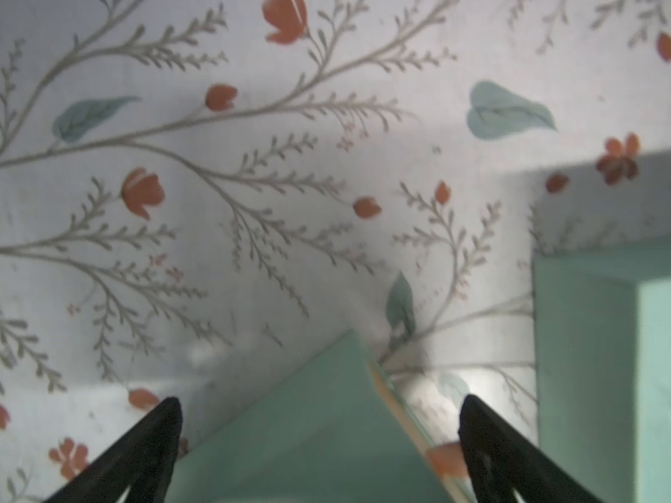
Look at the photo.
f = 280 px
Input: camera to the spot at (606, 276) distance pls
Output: 84 mm or so.
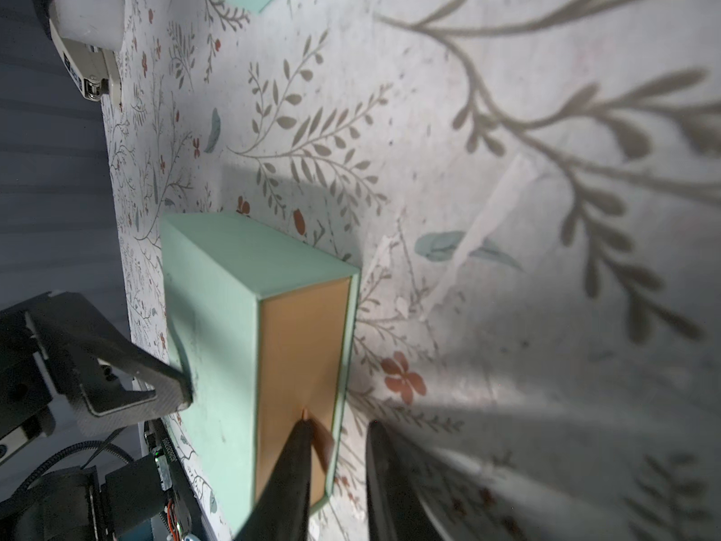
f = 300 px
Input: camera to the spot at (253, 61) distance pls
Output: 120 mm or so.
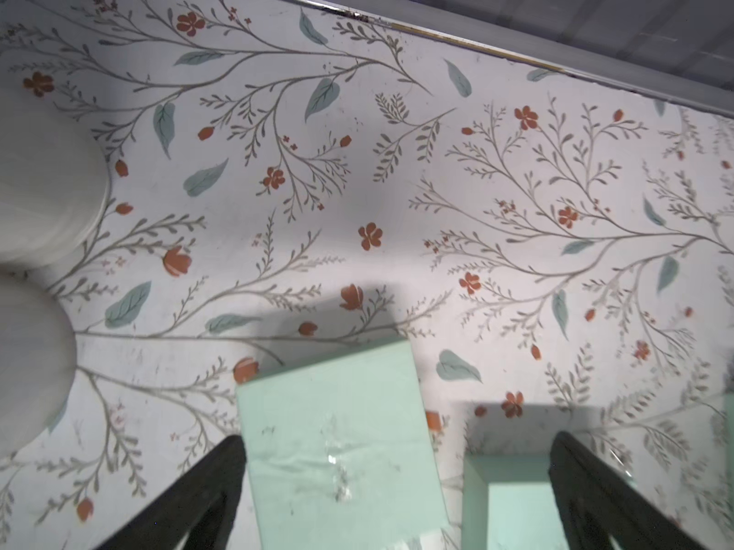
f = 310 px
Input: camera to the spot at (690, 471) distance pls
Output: 202 mm or so.
